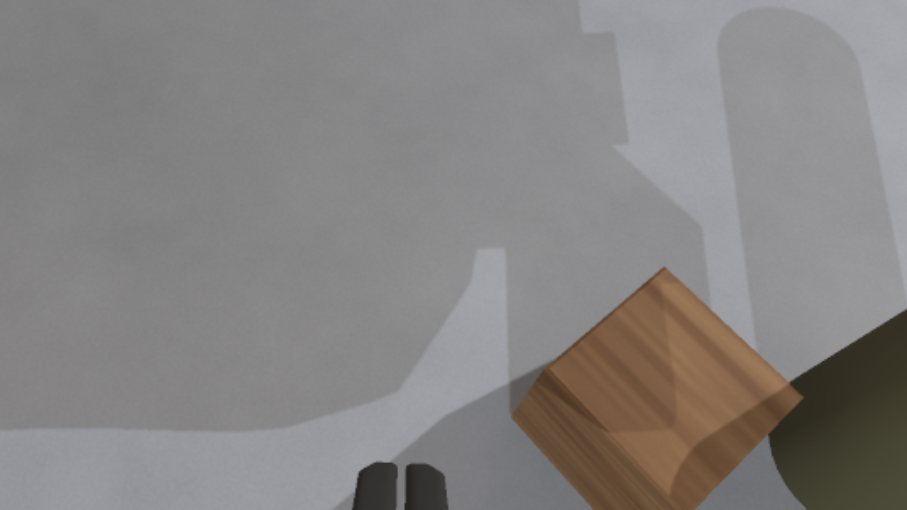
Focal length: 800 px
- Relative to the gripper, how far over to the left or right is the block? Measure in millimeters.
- Right 49 millimeters.
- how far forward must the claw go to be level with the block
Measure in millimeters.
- About 46 millimeters.
